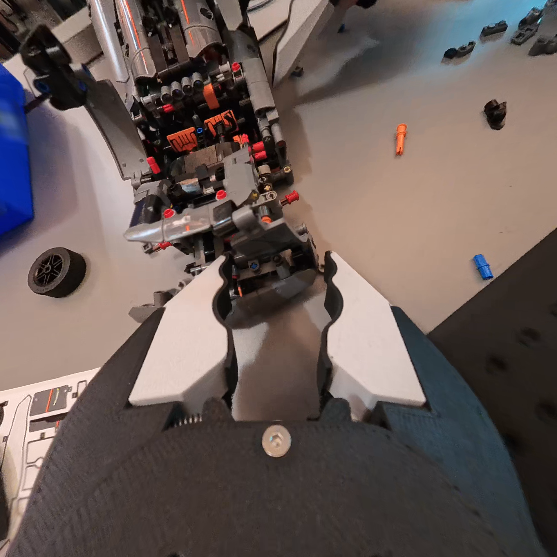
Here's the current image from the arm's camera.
the spot at [148, 168] z distance from camera	164 mm.
depth at the spot at [191, 81]	165 mm.
farther from viewpoint the spot at [550, 318] vs the spot at [464, 240]	The spot at [464, 240].
lens-to-spot at [392, 222] distance	166 mm.
the spot at [511, 213] z distance from camera	152 mm.
